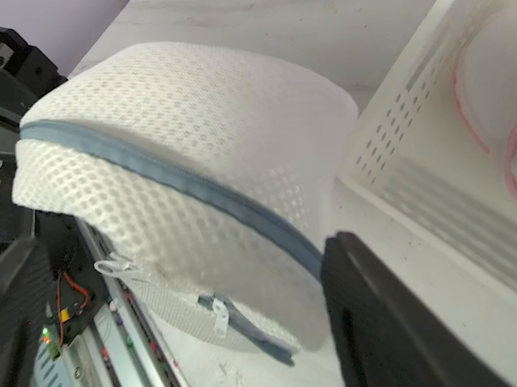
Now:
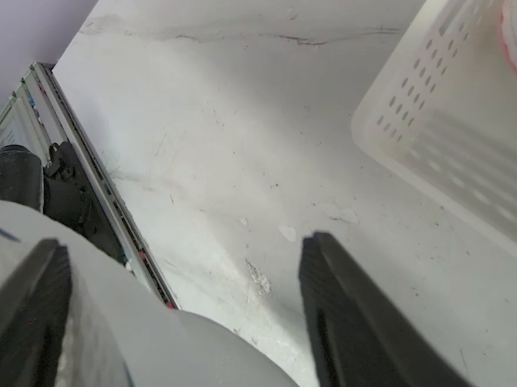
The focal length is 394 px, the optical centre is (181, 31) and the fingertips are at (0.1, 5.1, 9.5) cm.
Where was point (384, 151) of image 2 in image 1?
[363, 187]
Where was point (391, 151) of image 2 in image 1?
[369, 188]
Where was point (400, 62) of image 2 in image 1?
[375, 111]
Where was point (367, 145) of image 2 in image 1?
[349, 181]
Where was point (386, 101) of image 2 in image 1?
[364, 143]
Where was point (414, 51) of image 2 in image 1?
[387, 102]
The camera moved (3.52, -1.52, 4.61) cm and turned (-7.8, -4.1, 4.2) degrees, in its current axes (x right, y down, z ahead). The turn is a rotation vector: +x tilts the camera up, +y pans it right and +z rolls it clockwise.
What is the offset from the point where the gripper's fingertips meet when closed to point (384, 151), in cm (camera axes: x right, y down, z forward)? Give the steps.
Same point in image 1: (363, 187)
Lens distortion: small, but non-square pixels can throw off triangulation
Depth ≈ 27.1 cm
Right of the camera ≈ 14.0 cm
Down from the camera ≈ 7.7 cm
Offset = (right, down, depth) − fingertips = (14.0, 7.7, 27.1) − (0.1, 5.1, 9.5) = (13.9, 2.6, 17.6) cm
Between the fingers? no
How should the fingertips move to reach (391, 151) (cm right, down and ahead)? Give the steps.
Same point in image 1: (369, 188)
Lens distortion: small, but non-square pixels can throw off triangulation
Depth ≈ 29.0 cm
Right of the camera ≈ 15.5 cm
Down from the camera ≈ 8.3 cm
Offset = (right, down, depth) − fingertips = (15.5, 8.3, 29.0) − (0.1, 5.1, 9.5) = (15.4, 3.2, 19.5) cm
Between the fingers? no
